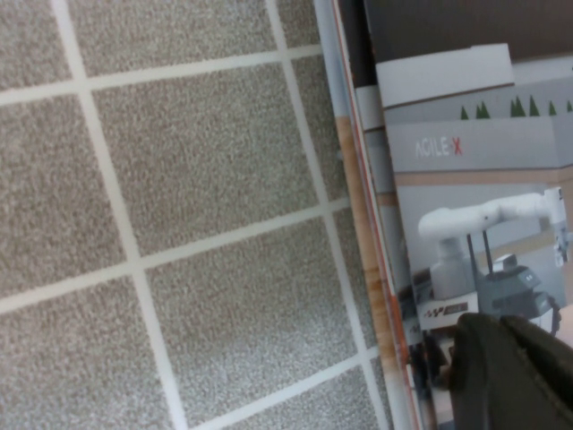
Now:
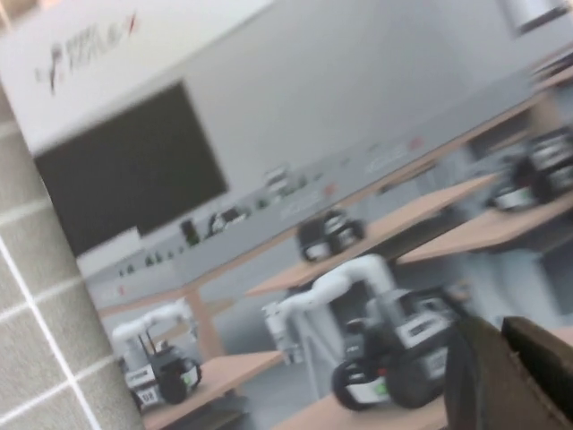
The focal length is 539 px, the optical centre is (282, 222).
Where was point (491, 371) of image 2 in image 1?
on the gripper
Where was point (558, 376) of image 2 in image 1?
on the gripper
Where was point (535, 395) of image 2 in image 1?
on the gripper
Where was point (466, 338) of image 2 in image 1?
on the gripper
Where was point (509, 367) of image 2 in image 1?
on the gripper
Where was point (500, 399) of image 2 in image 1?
on the gripper
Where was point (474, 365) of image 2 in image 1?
on the gripper
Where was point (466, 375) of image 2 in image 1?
on the gripper
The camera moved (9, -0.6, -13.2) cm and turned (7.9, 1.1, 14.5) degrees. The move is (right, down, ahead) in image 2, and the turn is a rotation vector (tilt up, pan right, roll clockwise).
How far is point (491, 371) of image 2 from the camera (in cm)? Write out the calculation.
Match in image 1: it moves with the camera, so can't triangulate
Depth by eye ≈ 8.7 cm
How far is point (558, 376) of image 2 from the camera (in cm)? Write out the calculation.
Match in image 1: it moves with the camera, so can't triangulate
Depth by eye ≈ 8.9 cm
